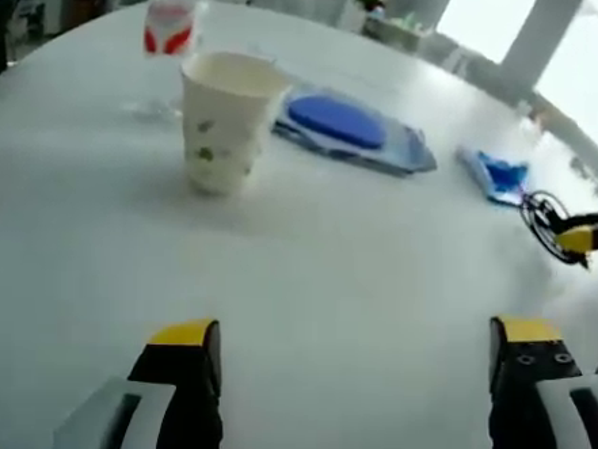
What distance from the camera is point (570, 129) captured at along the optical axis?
1469 mm

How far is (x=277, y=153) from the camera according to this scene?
0.248 metres

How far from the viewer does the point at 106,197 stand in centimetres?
16.8

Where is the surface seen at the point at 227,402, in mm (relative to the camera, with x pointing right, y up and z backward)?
(-37, -83, -114)

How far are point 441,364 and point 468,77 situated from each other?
3125 mm

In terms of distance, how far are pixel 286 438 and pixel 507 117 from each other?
3.716ft

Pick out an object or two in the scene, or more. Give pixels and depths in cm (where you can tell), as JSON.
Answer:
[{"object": "pouch", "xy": [351, 130], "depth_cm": 28.9}, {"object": "table", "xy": [60, 244]}, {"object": "bottle", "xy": [174, 15], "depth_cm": 16.6}, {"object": "cable", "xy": [545, 221]}, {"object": "tissue pack", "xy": [499, 171], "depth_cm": 32.5}, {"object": "cup", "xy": [229, 124], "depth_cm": 15.2}]

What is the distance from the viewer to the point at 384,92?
459 millimetres

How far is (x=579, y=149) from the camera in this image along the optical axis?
54.97 inches

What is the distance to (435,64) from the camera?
92.39 inches

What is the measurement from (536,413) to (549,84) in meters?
2.967

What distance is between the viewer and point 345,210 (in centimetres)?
22.2

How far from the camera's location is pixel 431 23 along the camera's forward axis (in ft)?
10.682

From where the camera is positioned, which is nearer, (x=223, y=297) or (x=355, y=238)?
(x=223, y=297)

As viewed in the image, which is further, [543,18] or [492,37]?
[492,37]

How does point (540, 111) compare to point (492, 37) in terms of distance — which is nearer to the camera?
point (540, 111)

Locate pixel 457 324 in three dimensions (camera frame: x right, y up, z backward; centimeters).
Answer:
(10.8, -7.3, -17.1)

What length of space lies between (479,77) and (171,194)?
319.5cm
